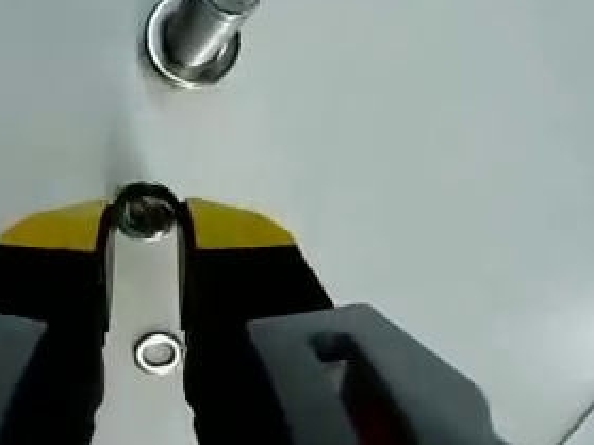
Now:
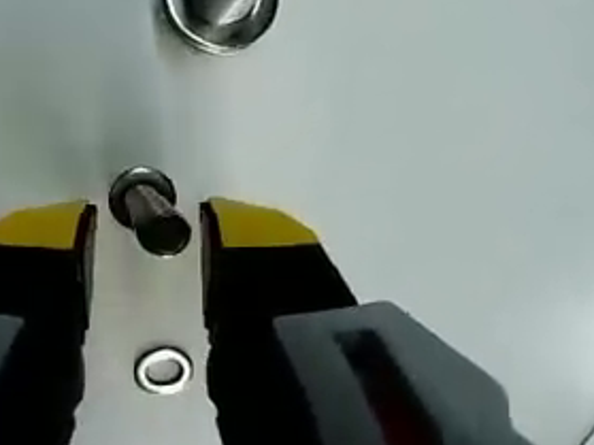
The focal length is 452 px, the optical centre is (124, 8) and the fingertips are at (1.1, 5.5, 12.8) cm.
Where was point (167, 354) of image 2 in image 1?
[161, 338]
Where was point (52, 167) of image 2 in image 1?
[58, 183]
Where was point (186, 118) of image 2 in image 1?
[168, 142]
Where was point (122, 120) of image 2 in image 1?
[112, 145]
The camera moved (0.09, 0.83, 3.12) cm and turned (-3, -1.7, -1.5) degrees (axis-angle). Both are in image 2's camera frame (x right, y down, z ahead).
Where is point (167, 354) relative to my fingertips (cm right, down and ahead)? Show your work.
Same point in image 1: (161, 338)
Lens distortion: significant, but it mostly cancels in the depth
Without the rotation = (161, 338) rotated by (3, 1.7, 1.5) degrees = (165, 305)
Parallax in y = 305 - 354 = -49 px
Pixels from centre = 305 - 8 = 297 px
Depth = (focal length · move down - pixels from centre · move ahead) / parallax = (452 · 0.83 - 297 · 3.12) / (-49) = (375.16 - 926.64) / (-49) = -551.48 / (-49) = 11.3 cm
Right of the camera ≈ 1.4 cm
Down from the camera ≈ 11.1 cm
Offset = (right, down, depth) - fingertips = (1.4, 11.1, 11.3) - (1.1, 5.5, 12.8) = (0.3, 5.6, -1.5) cm
Between the fingers? no
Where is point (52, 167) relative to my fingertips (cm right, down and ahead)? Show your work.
Same point in image 1: (58, 183)
Lens distortion: too large to triangulate
Depth by eye ≈ 13.3 cm
Right of the camera ≈ -2.3 cm
Down from the camera ≈ 4.9 cm
Offset = (right, down, depth) - fingertips = (-2.3, 4.9, 13.3) - (1.1, 5.5, 12.8) = (-3.4, -0.6, 0.5) cm
Between the fingers? maybe
